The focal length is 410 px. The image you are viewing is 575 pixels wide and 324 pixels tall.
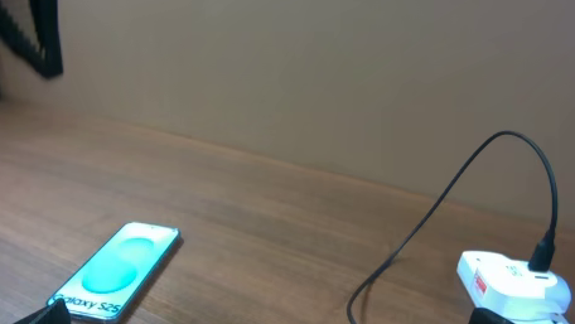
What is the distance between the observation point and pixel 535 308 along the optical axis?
13.17 inches

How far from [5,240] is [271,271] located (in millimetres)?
290

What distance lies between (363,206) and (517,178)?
20.6 centimetres

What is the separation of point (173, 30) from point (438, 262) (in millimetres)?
556

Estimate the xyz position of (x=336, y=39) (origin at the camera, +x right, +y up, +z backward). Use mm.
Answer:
(69, 175, -596)

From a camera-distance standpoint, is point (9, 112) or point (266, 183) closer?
point (266, 183)

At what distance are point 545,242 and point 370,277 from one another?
15.8 centimetres

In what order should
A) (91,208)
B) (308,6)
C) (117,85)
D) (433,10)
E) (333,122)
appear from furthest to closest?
(117,85) → (333,122) → (308,6) → (433,10) → (91,208)

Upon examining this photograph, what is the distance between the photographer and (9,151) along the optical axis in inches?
25.24

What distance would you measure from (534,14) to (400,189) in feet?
0.91

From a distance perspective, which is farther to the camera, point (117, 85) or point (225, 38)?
point (117, 85)

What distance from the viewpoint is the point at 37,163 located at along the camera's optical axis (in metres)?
0.61

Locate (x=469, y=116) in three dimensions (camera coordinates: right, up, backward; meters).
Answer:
(0.242, 0.060, -0.557)

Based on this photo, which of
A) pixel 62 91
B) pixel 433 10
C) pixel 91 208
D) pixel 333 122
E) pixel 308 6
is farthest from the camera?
pixel 62 91

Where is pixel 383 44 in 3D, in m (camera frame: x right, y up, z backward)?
(0.131, 0.160, -0.572)

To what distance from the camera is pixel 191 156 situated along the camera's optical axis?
0.68m

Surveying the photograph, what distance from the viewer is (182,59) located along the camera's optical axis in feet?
2.35

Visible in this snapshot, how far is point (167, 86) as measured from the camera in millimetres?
749

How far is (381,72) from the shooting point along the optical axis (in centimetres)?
58.5

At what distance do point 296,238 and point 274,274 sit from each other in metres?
0.07

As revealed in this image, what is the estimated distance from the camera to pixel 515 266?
0.36 metres

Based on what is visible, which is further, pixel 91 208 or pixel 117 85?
pixel 117 85

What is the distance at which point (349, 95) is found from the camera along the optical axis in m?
0.61
